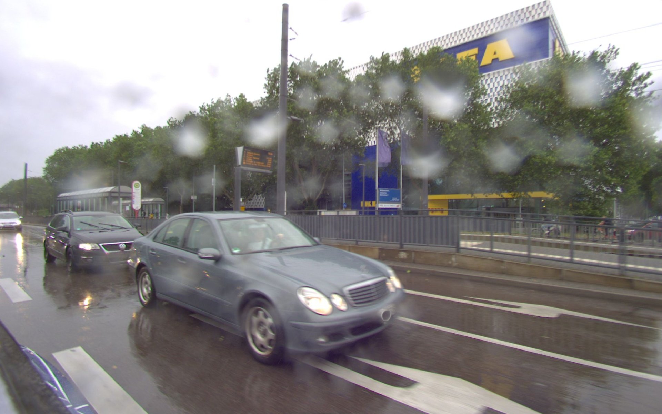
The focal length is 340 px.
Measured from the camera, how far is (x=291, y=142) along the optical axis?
133 feet

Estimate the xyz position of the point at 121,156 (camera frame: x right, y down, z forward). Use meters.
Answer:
(-40.50, -9.40, 68.02)

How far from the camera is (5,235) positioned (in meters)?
27.4

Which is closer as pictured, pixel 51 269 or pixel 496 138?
pixel 51 269

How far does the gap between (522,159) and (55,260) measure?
3688cm

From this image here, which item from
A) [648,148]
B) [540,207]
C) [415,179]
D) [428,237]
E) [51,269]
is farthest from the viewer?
[540,207]

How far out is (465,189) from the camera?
37369mm

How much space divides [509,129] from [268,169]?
32126 millimetres

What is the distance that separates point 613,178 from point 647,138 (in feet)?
12.0

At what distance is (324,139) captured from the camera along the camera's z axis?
116ft

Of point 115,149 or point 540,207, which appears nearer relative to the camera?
point 540,207

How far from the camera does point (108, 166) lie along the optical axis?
230ft

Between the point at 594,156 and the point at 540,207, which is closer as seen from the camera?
the point at 594,156

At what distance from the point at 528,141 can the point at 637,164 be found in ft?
27.5

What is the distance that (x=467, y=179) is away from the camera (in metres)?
35.0

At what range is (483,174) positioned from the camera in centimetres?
3860

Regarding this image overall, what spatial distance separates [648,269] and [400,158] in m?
34.4

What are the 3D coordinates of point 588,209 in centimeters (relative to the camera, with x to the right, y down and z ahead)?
(2218, 30, 2903)

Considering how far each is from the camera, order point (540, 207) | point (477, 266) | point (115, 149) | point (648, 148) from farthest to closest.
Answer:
point (115, 149) > point (540, 207) > point (648, 148) > point (477, 266)

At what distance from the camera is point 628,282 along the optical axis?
5707 millimetres

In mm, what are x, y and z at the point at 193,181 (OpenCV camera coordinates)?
(-24077, -4318, 62814)

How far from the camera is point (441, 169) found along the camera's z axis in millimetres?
38292

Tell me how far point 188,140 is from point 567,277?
61.1 meters
